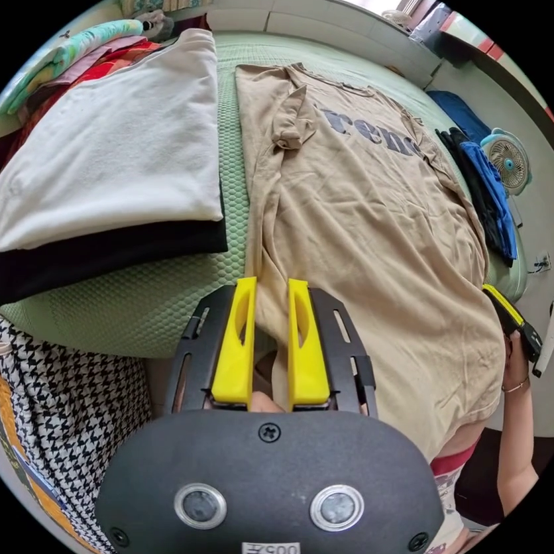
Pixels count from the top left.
The point at (370, 224) is at a depth of 8.9 inches.
The point at (205, 372) is at a depth of 2.5 inches.
The point at (189, 140) is at a depth of 6.1 inches.
The point at (217, 150) is at a depth of 6.7 inches.
The point at (323, 215) is at a depth of 8.7 inches.
